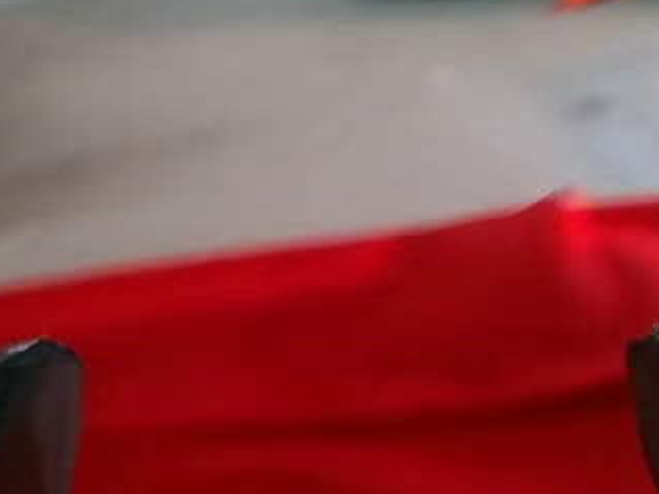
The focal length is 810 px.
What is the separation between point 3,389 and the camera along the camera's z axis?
0.07 m

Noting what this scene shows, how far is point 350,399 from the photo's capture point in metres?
0.19

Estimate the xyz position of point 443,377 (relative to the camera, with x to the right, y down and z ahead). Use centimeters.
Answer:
(2.7, 3.1, 19.5)

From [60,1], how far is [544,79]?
214 mm

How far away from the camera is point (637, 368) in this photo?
0.333ft

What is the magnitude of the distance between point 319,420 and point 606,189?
0.425 feet

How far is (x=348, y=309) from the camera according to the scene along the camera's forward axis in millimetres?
207

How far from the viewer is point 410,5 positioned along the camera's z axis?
0.36 metres

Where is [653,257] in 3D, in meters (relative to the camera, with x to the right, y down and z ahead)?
(0.087, 0.003, 0.222)

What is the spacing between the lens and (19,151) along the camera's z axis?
267 millimetres

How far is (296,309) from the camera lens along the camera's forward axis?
0.21 metres

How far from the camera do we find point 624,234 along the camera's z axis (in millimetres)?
228

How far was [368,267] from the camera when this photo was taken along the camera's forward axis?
0.21 meters

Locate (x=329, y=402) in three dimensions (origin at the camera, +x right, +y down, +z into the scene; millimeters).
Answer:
(0, 37, 191)
